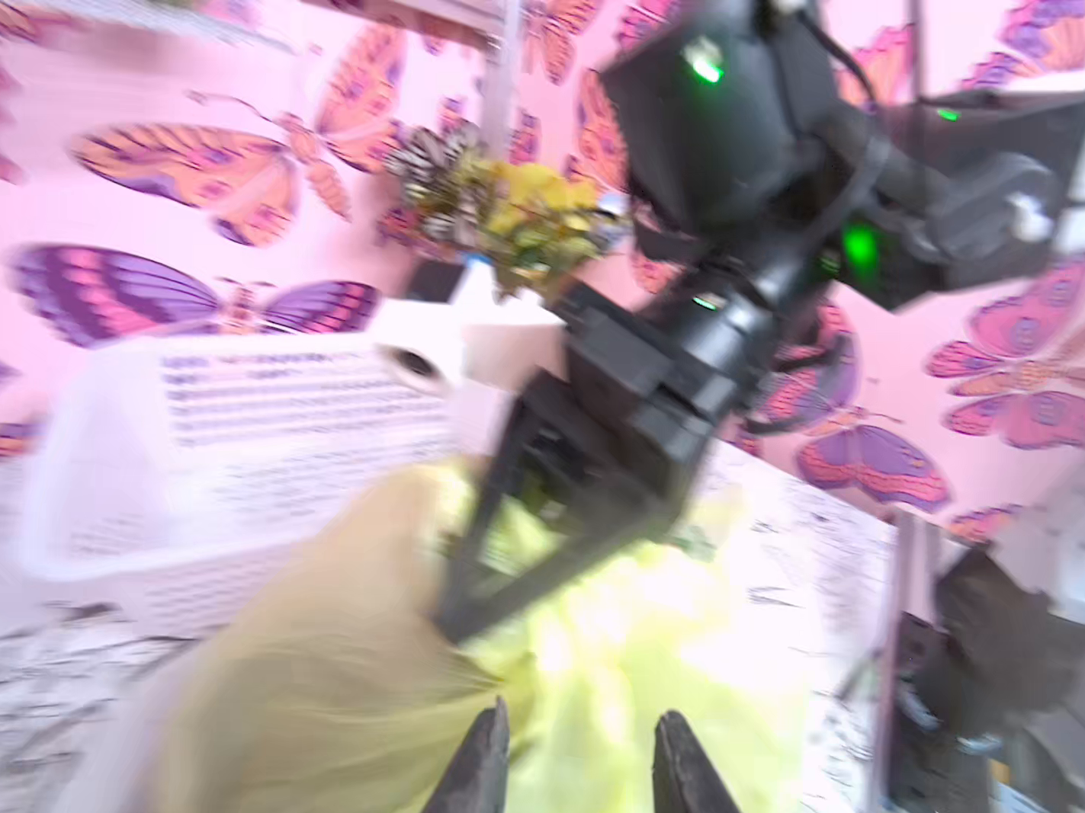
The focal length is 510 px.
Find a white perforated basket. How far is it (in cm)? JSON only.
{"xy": [213, 443], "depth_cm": 48.5}
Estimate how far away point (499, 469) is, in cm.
17.0
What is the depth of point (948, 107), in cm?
19.1
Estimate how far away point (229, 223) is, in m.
0.552
